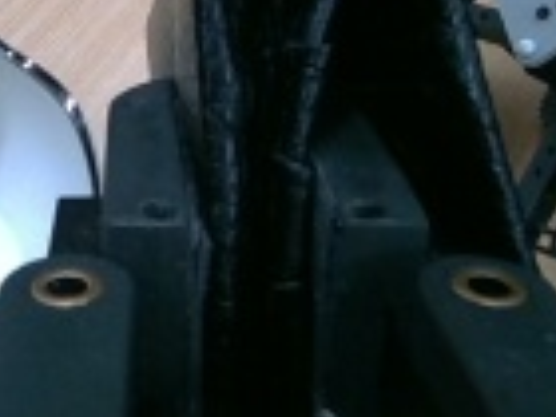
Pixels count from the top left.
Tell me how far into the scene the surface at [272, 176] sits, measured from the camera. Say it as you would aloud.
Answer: nine centimetres
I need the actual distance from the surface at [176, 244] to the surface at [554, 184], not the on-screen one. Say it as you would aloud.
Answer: twenty-nine centimetres
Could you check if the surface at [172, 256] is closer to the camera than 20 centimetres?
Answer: yes
